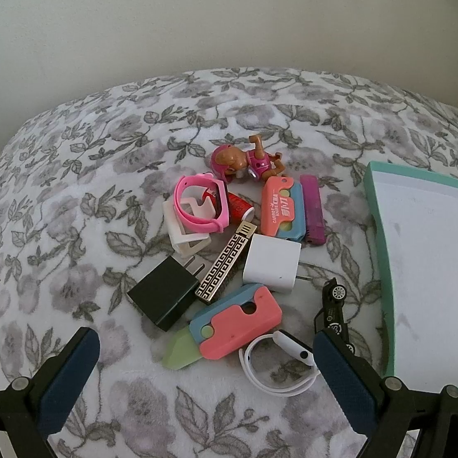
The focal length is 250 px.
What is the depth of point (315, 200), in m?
0.230
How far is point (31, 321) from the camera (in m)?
0.249
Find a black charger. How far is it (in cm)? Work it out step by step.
Location: (165, 293)
Edges: (153, 269), (190, 304)
Span in pixels = √((190 − 153)² + (304 − 269)²) = 51 px
True span ≈ 4.3 cm
Distance from the camera = focal length × true span / span in pixels = 250 × 4.3 / 51 = 21.1 cm
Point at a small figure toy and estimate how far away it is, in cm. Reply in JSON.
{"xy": [229, 160], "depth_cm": 24.1}
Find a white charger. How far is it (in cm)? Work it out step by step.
Location: (273, 259)
Edges: (247, 257), (296, 269)
Span in pixels = √((296 − 247)² + (269 − 257)²) = 50 px
True span ≈ 4.1 cm
Distance from the camera = focal length × true span / span in pixels = 250 × 4.1 / 50 = 20.5 cm
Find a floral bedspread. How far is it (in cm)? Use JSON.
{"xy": [60, 228], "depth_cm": 30.0}
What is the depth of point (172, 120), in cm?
34.8
